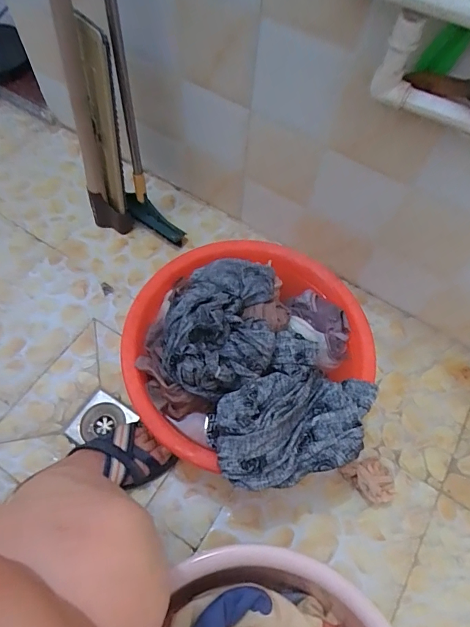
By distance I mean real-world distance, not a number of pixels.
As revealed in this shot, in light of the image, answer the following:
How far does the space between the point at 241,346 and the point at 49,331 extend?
0.397 metres

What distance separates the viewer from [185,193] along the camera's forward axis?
913 millimetres

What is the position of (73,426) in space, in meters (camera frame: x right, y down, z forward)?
(-0.276, 0.193, 0.690)

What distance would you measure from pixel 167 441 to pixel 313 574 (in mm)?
248

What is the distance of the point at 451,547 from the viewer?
640 mm

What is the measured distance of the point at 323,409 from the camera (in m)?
0.580

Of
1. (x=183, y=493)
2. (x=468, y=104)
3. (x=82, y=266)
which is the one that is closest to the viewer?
(x=468, y=104)

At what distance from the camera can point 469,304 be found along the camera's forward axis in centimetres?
71.8

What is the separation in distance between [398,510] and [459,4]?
675 mm

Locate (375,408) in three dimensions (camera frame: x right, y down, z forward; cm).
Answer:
(26.0, 17.5, 74.5)

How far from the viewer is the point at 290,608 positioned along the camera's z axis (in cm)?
51.9

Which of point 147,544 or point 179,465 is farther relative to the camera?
point 179,465

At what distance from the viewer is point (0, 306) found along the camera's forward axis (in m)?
0.750

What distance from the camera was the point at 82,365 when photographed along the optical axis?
73.0 centimetres

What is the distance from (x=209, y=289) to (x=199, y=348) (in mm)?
105

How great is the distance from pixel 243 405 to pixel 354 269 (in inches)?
17.49

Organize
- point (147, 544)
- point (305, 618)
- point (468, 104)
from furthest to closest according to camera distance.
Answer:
point (305, 618), point (468, 104), point (147, 544)

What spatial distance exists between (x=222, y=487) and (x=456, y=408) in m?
0.451

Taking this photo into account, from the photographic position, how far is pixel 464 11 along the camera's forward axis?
1.304 feet

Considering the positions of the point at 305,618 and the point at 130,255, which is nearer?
the point at 305,618

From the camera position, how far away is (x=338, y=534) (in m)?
0.643

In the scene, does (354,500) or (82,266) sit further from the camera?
(82,266)

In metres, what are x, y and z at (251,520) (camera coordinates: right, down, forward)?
(0.027, 0.330, 0.642)
